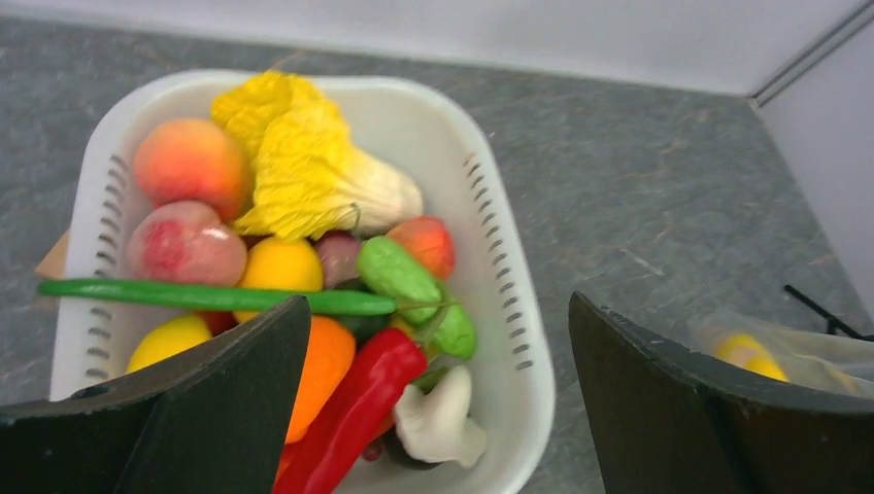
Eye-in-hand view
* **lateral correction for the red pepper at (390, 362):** left
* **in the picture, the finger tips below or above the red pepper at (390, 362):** above
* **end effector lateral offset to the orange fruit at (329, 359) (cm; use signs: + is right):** -7.0
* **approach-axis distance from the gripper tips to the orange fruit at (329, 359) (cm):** 4.3
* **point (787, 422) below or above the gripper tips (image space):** below
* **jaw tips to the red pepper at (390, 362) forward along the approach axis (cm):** 5.4
